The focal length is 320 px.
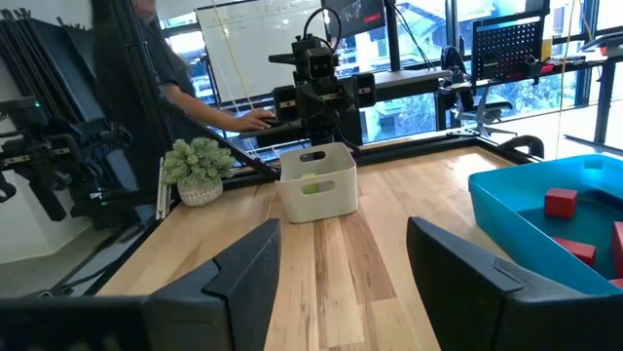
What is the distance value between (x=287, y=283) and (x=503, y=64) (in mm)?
2454

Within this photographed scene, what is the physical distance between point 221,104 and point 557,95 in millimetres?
3745

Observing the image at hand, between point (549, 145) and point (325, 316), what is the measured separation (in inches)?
137.88

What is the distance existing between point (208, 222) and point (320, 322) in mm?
358

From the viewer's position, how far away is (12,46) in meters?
2.143

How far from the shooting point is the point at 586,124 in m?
3.225

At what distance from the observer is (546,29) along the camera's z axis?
7.110 feet

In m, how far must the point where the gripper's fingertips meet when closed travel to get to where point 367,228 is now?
0.386

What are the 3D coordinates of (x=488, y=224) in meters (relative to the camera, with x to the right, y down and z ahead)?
(0.221, 0.062, 0.406)

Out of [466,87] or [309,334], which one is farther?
[466,87]

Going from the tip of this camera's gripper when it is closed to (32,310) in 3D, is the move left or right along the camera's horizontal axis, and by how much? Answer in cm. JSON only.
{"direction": "left", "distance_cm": 4.3}

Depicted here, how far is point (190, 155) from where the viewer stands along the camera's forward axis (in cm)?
64.6

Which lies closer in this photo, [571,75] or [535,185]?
[535,185]

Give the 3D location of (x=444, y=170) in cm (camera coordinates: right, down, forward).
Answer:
(26.4, -1.4, 65.1)

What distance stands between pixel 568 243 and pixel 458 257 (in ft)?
1.206

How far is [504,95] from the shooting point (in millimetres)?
3455

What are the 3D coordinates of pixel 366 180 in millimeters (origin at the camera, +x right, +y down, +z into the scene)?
(106, 9, 672)

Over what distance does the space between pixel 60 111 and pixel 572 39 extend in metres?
4.767

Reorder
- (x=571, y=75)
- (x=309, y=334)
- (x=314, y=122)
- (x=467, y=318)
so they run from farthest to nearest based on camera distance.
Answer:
(x=571, y=75) > (x=314, y=122) > (x=309, y=334) > (x=467, y=318)

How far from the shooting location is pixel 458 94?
2.574 meters

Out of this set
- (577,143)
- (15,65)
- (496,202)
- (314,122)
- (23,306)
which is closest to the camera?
(23,306)

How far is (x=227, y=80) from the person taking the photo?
3519mm

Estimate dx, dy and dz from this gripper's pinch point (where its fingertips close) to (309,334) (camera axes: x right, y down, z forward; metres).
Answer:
(-0.018, 0.138, 0.203)

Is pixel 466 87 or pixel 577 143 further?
pixel 577 143

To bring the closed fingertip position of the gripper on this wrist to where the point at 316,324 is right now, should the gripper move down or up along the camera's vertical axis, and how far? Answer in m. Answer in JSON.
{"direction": "down", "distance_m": 0.133}

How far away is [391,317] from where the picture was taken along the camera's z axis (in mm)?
316

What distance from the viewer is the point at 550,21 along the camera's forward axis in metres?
2.159
